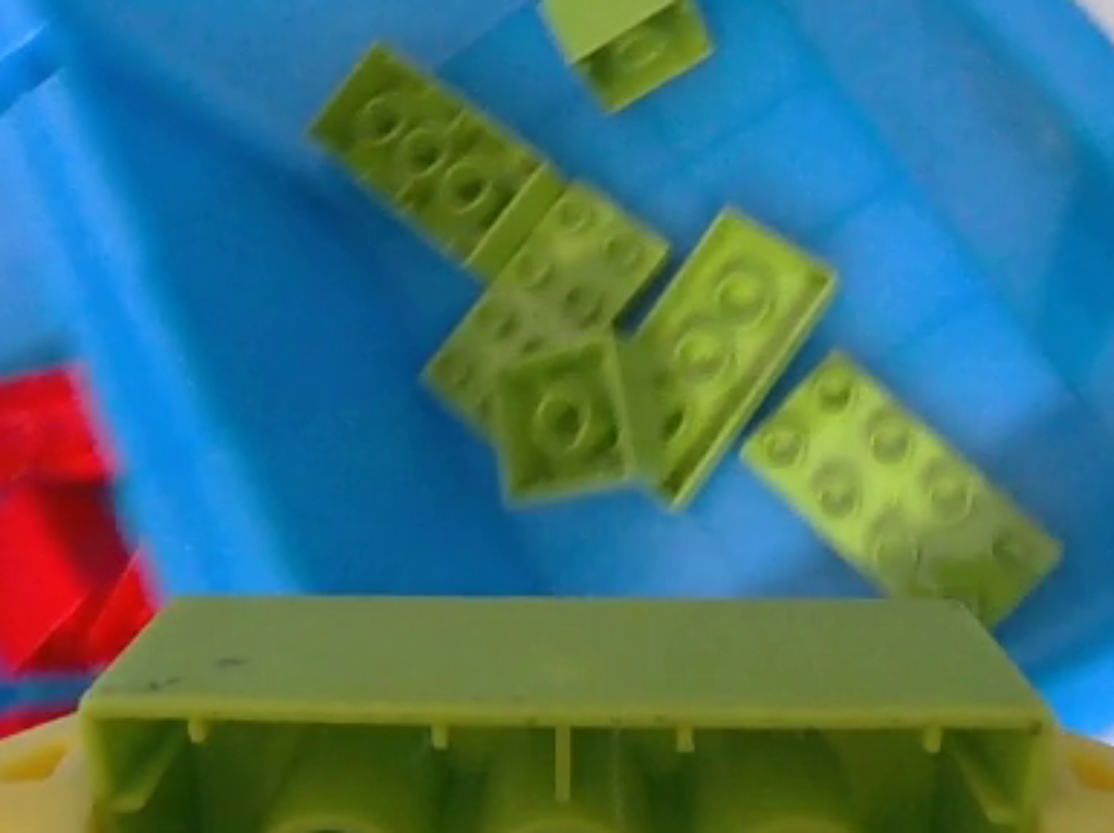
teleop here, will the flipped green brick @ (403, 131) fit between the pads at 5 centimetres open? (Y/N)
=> Y
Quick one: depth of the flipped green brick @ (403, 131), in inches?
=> 11.3 inches
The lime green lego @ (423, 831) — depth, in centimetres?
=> 8.2 centimetres
